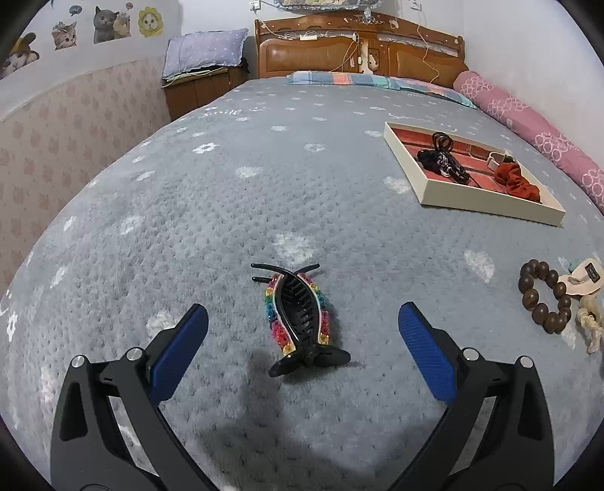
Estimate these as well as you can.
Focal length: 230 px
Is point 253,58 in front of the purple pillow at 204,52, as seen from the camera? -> Nope
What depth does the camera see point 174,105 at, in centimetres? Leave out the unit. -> 143.8
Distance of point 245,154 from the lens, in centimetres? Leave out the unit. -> 35.4
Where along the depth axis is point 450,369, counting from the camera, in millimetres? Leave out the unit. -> 58
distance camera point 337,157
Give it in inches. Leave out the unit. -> 13.4
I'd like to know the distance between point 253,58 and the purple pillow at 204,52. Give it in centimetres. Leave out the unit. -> 41.9
